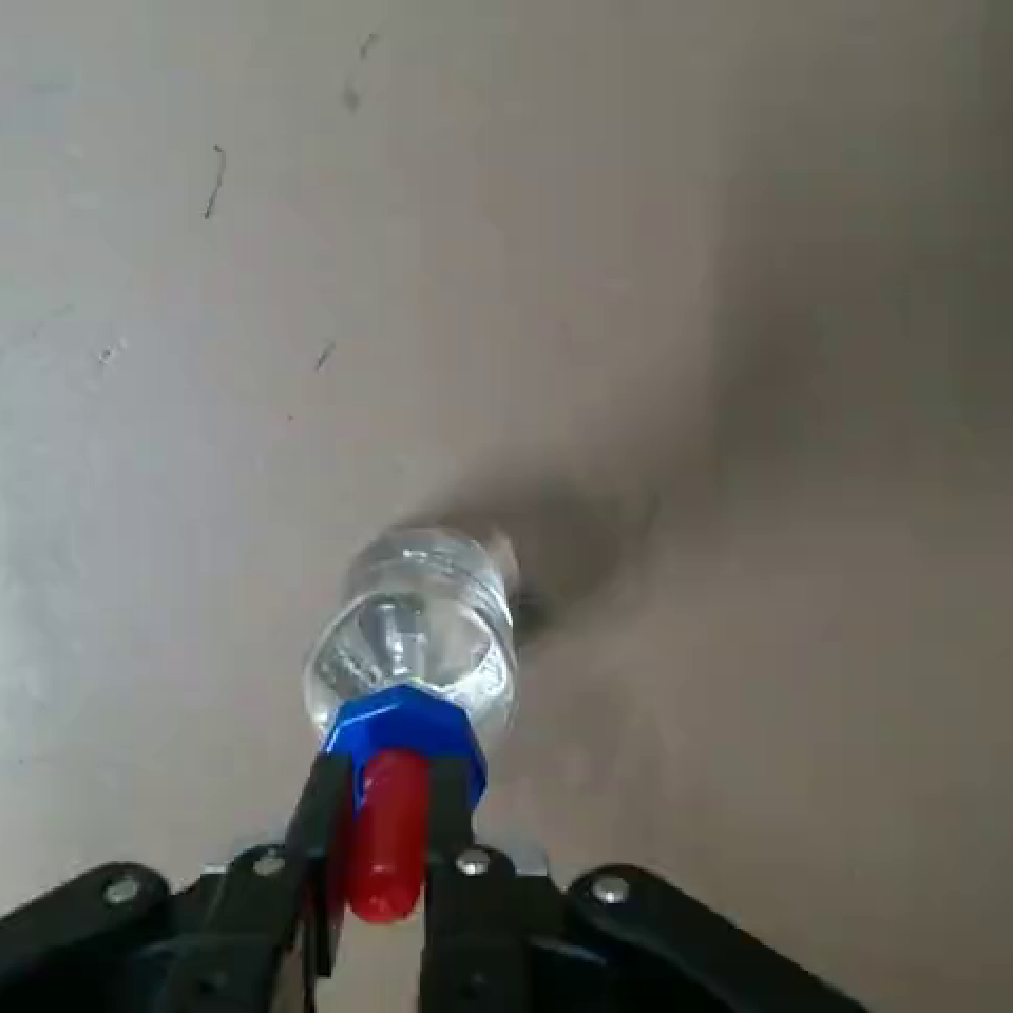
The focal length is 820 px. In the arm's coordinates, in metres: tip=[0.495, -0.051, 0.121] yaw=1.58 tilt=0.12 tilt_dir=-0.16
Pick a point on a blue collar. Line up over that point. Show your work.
Blue collar: pixel (402, 724)
Where the gripper would land: (394, 796)
Error right in the image ≈ 0.001 m
Error up in the image ≈ 0.009 m
Image right, in the arm's axes = (cos(yaw), sin(yaw)) = (cos(1.58), sin(1.58)) = (-0.009, 1.000)
Image up, in the arm's axes = (-sin(yaw), cos(yaw)) = (-1.000, -0.009)
Move = error right × image right + error up × image up = 0.001 × (-0.009, 1.000) + 0.009 × (-1.000, -0.009) = (-0.009, 0.001) m
Target = tip + move = (0.495, -0.051) + (-0.009, 0.001) = (0.486, -0.050) m
Length of the move = √((-0.009)² + 0.001²) = 0.009 m
Already lined up (within 0.02 m)? 0.009 < 0.02, so yes
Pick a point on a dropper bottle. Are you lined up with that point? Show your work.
Dropper bottle: pixel (442, 600)
Where the gripper would land: (394, 796)
Error right in the image ≈ 0.008 m
Error up in the image ≈ 0.016 m
Image right, in the arm's axes = (cos(yaw), sin(yaw)) = (cos(1.58), sin(1.58)) = (-0.009, 1.000)
Image up, in the arm's axes = (-sin(yaw), cos(yaw)) = (-1.000, -0.009)
Move = error right × image right + error up × image up = 0.008 × (-0.009, 1.000) + 0.016 × (-1.000, -0.009) = (-0.016, 0.008) m
Target = tip + move = (0.495, -0.051) + (-0.016, 0.008) = (0.479, -0.043) m
Length of the move = √((-0.016)² + 0.008²) = 0.018 m
Lined up (within 0.02 m)? 0.018 < 0.02, so yes
